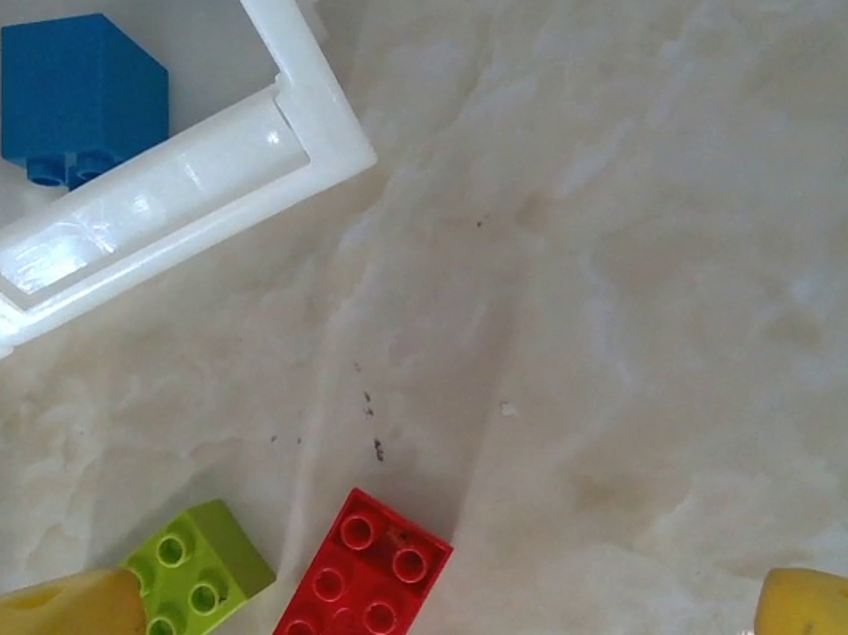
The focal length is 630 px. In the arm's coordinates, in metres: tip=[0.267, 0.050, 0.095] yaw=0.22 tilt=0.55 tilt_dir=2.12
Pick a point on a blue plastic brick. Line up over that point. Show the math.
Blue plastic brick: at (85, 94)
Where the gripper would land: (509, 506)
Error right in the picture ~ -0.112 m
Error up in the picture ~ 0.115 m
Picture right, in the arm's axes = (cos(yaw), sin(yaw)) = (cos(0.22), sin(0.22)) = (0.976, 0.218)
Picture up, in the arm's axes = (-sin(yaw), cos(yaw)) = (-0.218, 0.976)
Move = error right * picture right + error up * picture up = -0.112 * (0.976, 0.218) + 0.115 * (-0.218, 0.976) = (-0.134, 0.088) m
Target = tip + move = (0.267, 0.050) + (-0.134, 0.088) = (0.133, 0.138) m
Length of the move = sqrt((-0.134)**2 + 0.088**2) = 0.160 m
Lined up before the move (within 0.02 m)? 0.160 >= 0.02, so no
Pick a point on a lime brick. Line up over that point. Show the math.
Lime brick: at (198, 572)
Where the gripper would land: (509, 506)
Error right in the picture ~ -0.085 m
Error up in the picture ~ -0.017 m
Picture right, in the arm's axes = (cos(yaw), sin(yaw)) = (cos(0.22), sin(0.22)) = (0.976, 0.218)
Picture up, in the arm's axes = (-sin(yaw), cos(yaw)) = (-0.218, 0.976)
Move = error right * picture right + error up * picture up = -0.085 * (0.976, 0.218) + (-0.017) * (-0.218, 0.976) = (-0.079, -0.035) m
Target = tip + move = (0.267, 0.050) + (-0.079, -0.035) = (0.188, 0.015) m
Length of the move = sqrt((-0.079)**2 + (-0.035)**2) = 0.086 m
Lined up before the move (within 0.02 m)? 0.086 >= 0.02, so no
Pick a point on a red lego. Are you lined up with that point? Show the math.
Red lego: at (371, 576)
Where the gripper would land: (509, 506)
Error right in the picture ~ -0.035 m
Error up in the picture ~ -0.016 m
Picture right, in the arm's axes = (cos(yaw), sin(yaw)) = (cos(0.22), sin(0.22)) = (0.976, 0.218)
Picture up, in the arm's axes = (-sin(yaw), cos(yaw)) = (-0.218, 0.976)
Move = error right * picture right + error up * picture up = -0.035 * (0.976, 0.218) + (-0.016) * (-0.218, 0.976) = (-0.031, -0.023) m
Target = tip + move = (0.267, 0.050) + (-0.031, -0.023) = (0.236, 0.027) m
Length of the move = sqrt((-0.031)**2 + (-0.023)**2) = 0.039 m
Lined up (within 0.02 m)? 0.039 >= 0.02, so no
